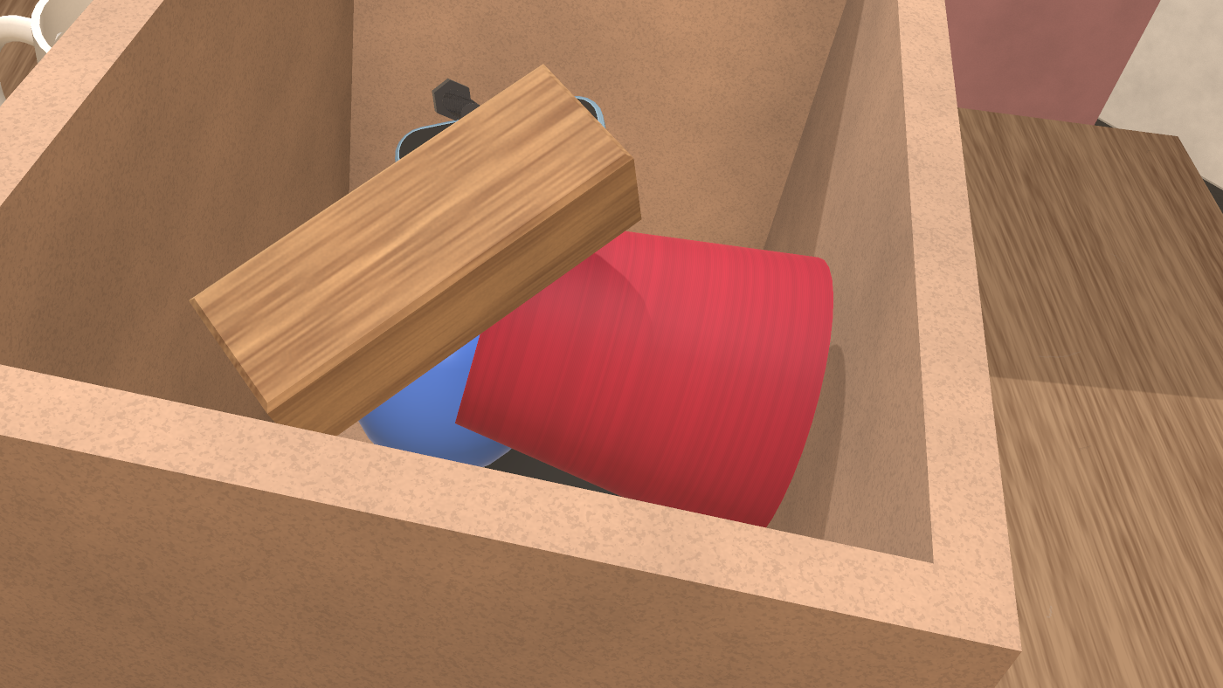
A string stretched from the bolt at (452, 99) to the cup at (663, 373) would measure 0.165 m.
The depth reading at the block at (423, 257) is 0.271 m.
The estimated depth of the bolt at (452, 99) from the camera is 0.419 m.
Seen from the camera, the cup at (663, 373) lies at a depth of 0.296 m.
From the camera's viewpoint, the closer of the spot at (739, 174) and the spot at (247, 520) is the spot at (247, 520).
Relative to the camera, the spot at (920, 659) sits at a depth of 0.201 m.
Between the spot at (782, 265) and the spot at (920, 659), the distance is 0.134 m.
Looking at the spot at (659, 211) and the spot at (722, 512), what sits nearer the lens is the spot at (722, 512).
